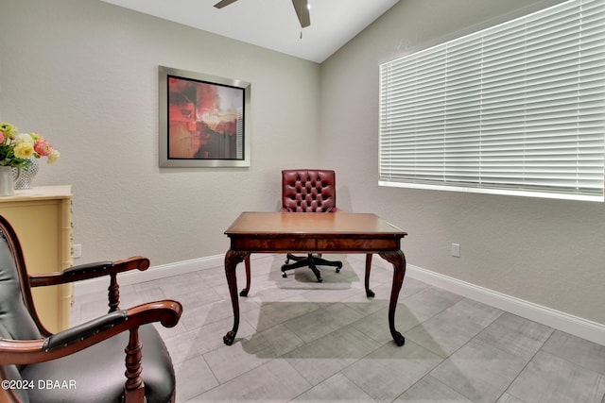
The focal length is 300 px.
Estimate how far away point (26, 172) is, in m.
2.12
